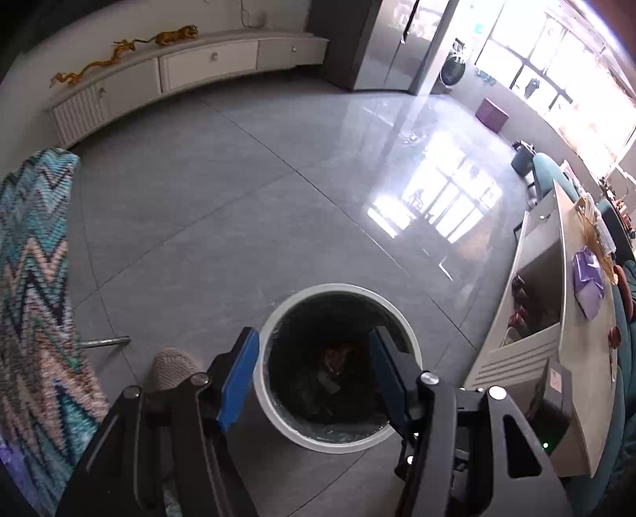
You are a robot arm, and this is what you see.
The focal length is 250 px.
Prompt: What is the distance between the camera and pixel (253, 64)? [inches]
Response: 41.5in.

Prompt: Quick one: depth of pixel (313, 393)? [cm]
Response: 45.3cm.

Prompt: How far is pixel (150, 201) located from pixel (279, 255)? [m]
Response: 0.501m.

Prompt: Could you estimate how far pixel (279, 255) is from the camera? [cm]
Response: 66.8cm.

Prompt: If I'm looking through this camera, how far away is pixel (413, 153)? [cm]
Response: 113.2cm.

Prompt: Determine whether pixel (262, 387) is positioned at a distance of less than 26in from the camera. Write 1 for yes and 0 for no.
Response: 1

